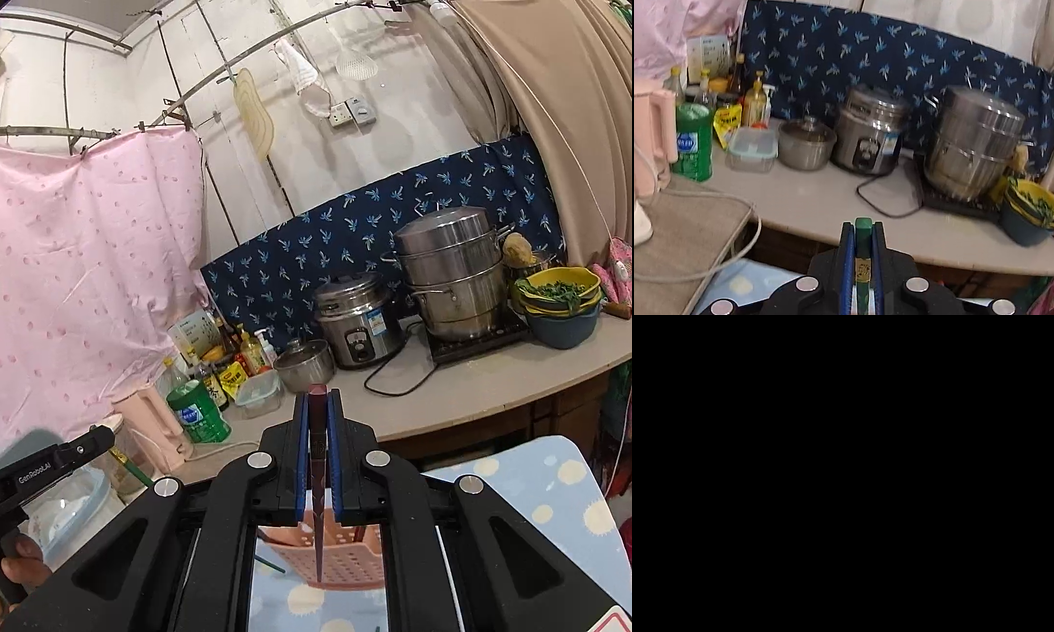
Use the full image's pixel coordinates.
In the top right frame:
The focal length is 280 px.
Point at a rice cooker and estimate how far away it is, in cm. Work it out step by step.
Location: (869, 140)
Endpoints: (836, 123), (902, 140)
Size in the image = sqrt((902 - 836)**2 + (140 - 123)**2) = 68 px
True size ~ 21.6 cm
Distance from the camera = focal length * true size / size in the image = 280 * 21.6 / 68 = 88.9 cm
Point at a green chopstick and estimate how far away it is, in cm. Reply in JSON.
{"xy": [862, 298], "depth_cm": 11.7}
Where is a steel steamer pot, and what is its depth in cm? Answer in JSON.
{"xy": [975, 144], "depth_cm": 74.2}
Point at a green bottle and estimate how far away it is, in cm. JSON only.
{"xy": [694, 142], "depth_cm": 58.7}
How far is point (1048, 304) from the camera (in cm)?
77.7
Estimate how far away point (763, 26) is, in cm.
99.2
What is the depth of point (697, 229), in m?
0.48
